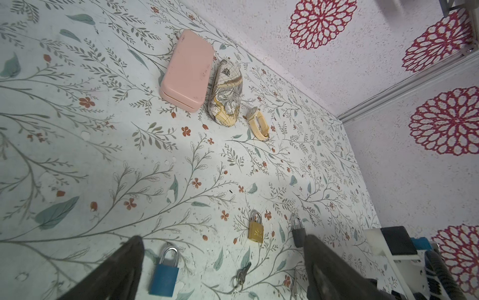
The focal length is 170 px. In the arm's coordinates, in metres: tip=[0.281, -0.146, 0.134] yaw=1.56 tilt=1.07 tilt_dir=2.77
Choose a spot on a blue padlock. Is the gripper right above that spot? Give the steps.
Blue padlock: pixel (165, 272)
Where the gripper would land: (159, 246)
Error right in the picture ≈ 0.007 m
Error up in the picture ≈ -0.023 m
Picture right, in the arm's axes = (cos(yaw), sin(yaw)) = (cos(1.56), sin(1.56)) = (0.011, 1.000)
Picture up, in the arm's axes = (-sin(yaw), cos(yaw)) = (-1.000, 0.011)
Move = error right × picture right + error up × picture up = 0.007 × (0.011, 1.000) + (-0.023) × (-1.000, 0.011) = (0.023, 0.007) m
Target = tip + move = (0.281, -0.146) + (0.023, 0.007) = (0.304, -0.139) m
Distance to move = √(0.023² + 0.007²) = 0.024 m
Lined up (within 0.02 m)? 0.024 ≥ 0.02, so no
